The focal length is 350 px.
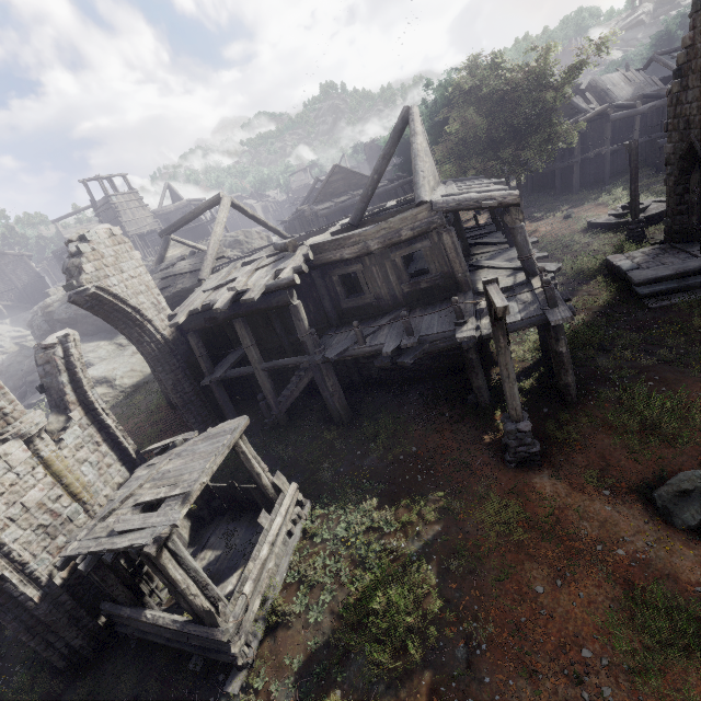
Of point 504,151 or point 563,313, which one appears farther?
point 504,151

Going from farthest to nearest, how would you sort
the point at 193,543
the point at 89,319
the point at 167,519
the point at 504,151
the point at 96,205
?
the point at 96,205
the point at 89,319
the point at 504,151
the point at 193,543
the point at 167,519

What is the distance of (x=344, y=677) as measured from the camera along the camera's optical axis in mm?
6047

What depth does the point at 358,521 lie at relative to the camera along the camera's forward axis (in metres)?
8.45

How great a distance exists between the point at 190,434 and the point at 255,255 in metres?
11.2

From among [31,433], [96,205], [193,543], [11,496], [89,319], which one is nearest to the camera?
[11,496]

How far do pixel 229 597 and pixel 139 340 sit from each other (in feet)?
29.0

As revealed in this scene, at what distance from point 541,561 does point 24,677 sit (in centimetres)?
1117

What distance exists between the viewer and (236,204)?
56.6 feet

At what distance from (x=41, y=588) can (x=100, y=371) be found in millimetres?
18465

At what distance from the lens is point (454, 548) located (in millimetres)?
7410

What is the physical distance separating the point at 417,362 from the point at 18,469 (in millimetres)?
11353

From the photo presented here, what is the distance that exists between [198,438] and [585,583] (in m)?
8.28

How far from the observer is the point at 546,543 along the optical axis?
698 cm

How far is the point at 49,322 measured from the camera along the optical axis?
26.0 metres

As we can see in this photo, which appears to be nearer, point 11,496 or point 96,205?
point 11,496

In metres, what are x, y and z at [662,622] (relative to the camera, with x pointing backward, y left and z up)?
(-4.92, -4.38, -3.82)

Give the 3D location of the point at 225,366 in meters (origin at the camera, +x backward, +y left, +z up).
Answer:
(-13.36, 4.78, -0.61)

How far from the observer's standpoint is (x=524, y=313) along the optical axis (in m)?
9.30

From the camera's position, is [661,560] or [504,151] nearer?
[661,560]

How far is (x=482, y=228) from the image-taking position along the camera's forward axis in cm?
2033

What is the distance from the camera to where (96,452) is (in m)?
9.30

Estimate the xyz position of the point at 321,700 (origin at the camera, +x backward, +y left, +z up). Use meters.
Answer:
(-5.87, 0.49, -5.86)
